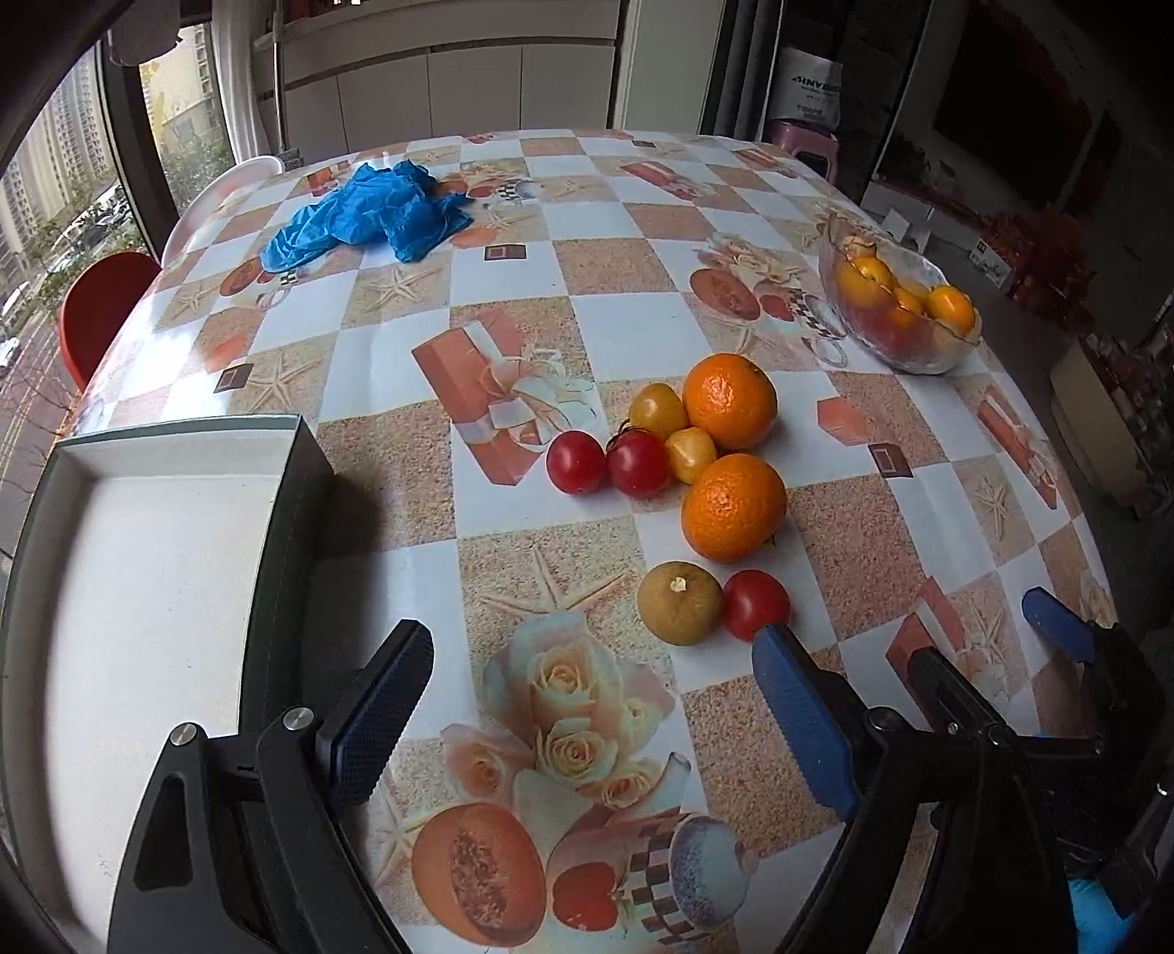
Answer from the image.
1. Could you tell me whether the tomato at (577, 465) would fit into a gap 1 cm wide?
no
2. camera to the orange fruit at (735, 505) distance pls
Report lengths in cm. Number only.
13.3
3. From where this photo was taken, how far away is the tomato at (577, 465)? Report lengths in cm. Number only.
15.2
